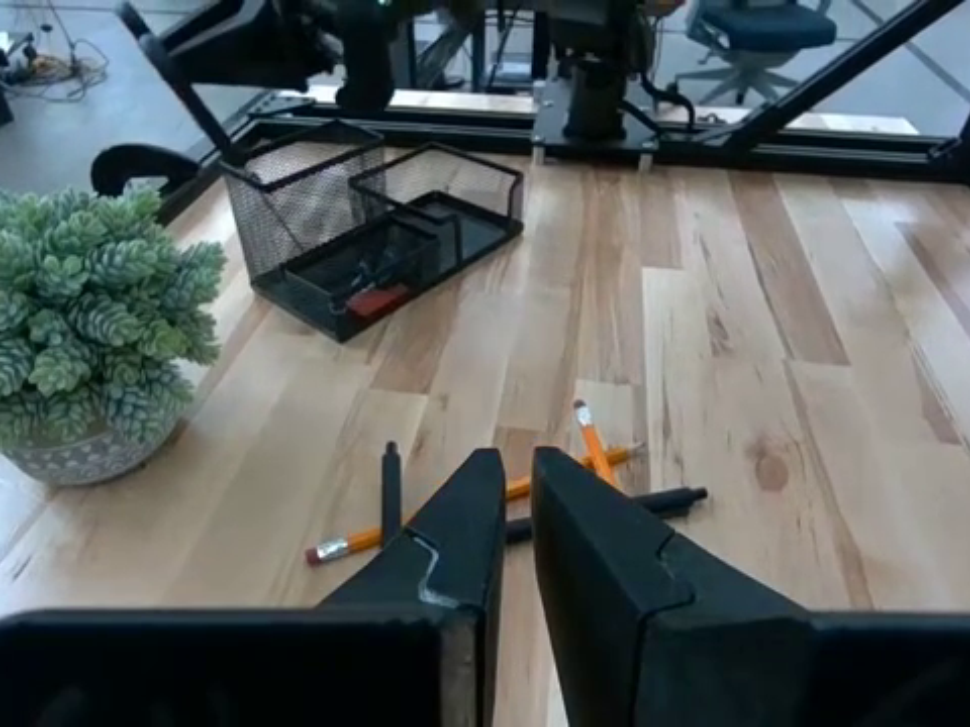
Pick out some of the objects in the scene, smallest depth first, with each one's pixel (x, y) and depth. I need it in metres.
orange pencil: [324, 552]; 0.312 m
black mesh desk organizer: [338, 235]; 0.506 m

